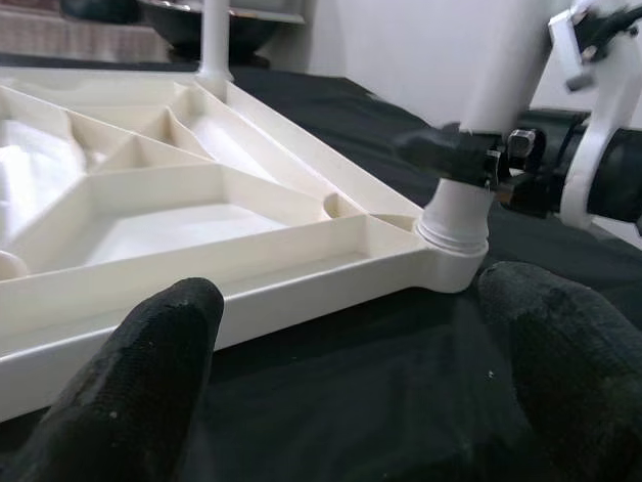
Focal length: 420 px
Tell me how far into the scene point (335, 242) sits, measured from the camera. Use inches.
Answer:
11.7
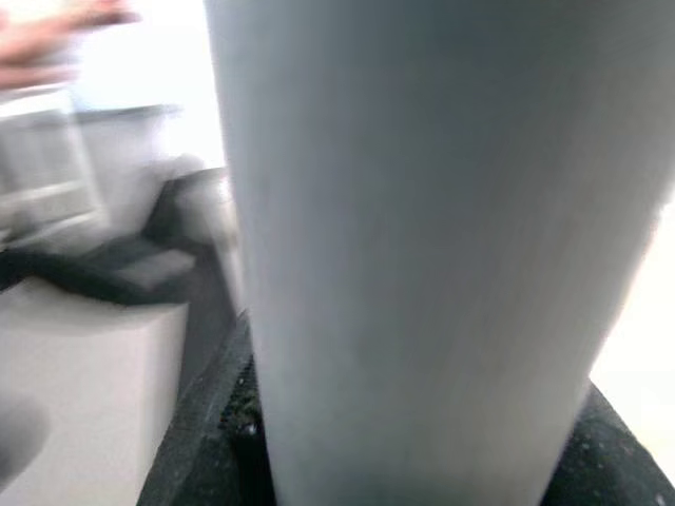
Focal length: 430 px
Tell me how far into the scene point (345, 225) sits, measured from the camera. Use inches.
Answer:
1.8
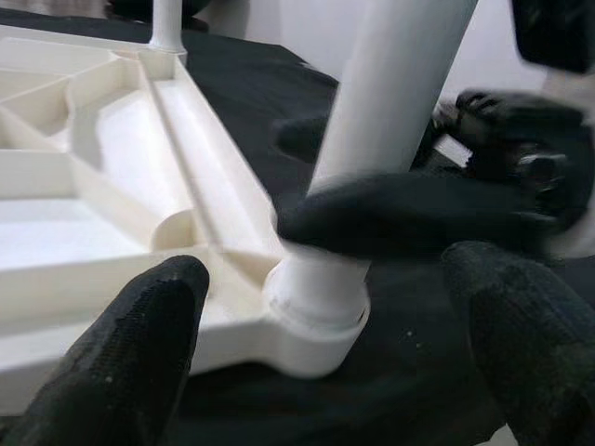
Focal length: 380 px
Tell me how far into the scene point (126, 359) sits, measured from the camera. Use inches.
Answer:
2.4
